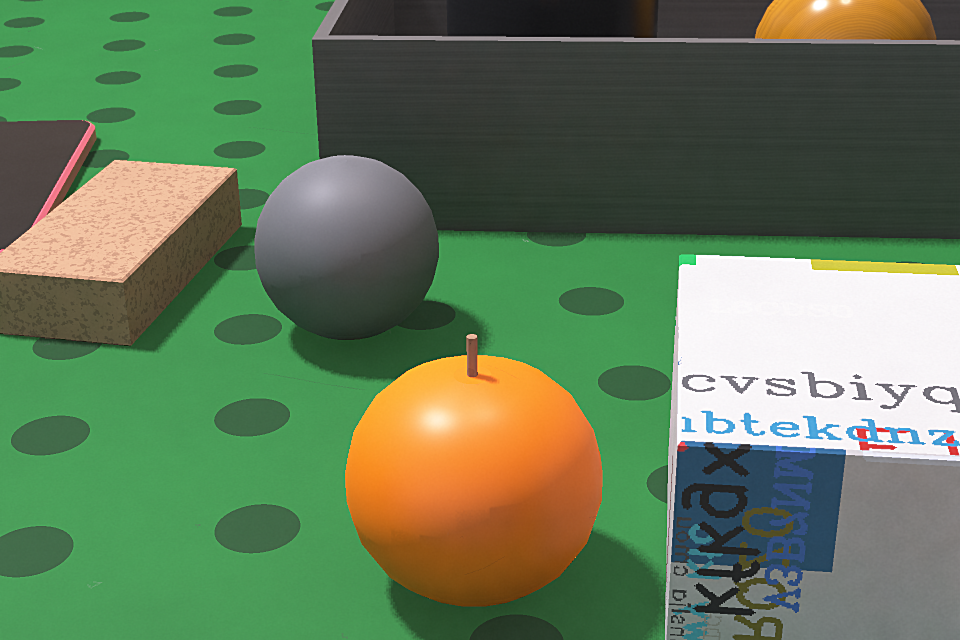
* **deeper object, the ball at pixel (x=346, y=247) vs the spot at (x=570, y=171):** spot at (x=570, y=171)
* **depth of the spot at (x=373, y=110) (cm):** 55.1
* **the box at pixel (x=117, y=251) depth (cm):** 49.6
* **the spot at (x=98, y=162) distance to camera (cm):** 64.2
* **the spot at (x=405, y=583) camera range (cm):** 34.8
